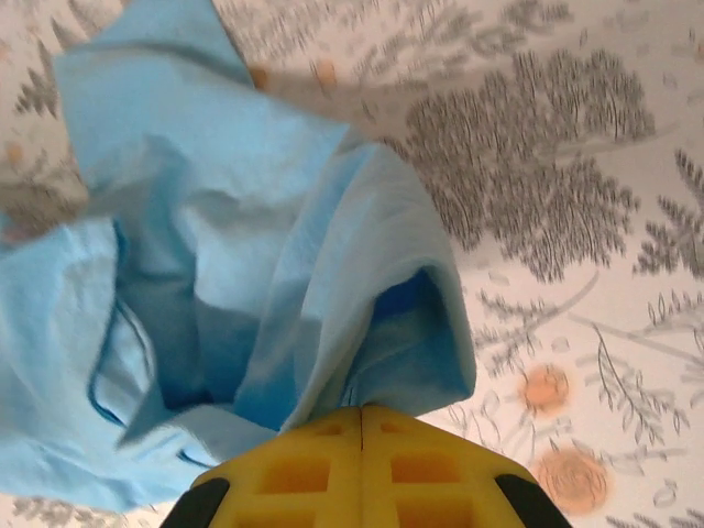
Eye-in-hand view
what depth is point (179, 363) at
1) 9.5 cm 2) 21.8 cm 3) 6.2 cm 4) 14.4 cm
2
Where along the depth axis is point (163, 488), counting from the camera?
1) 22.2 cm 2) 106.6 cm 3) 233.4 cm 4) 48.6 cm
1
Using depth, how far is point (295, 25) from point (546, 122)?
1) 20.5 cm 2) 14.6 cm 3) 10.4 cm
2
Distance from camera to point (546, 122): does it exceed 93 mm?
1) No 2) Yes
2
